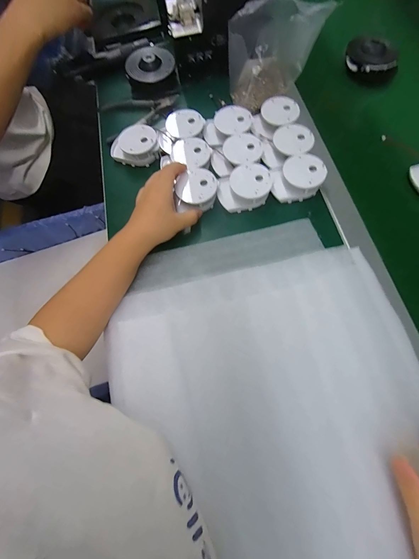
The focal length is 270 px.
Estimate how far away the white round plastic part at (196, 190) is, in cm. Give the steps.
Edge pixels: (203, 168), (203, 212)
Actual span ≈ 6.9 cm
Span in the image = 212 - 168 = 44 px
Distance = focal length × actual span / span in the image = 270 × 6.9 / 44 = 42.3 cm
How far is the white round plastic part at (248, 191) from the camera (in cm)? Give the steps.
Edge pixels: (218, 187), (271, 187)
Actual span ≈ 8.5 cm
Span in the image = 271 - 218 = 53 px
Distance = focal length × actual span / span in the image = 270 × 8.5 / 53 = 43.3 cm
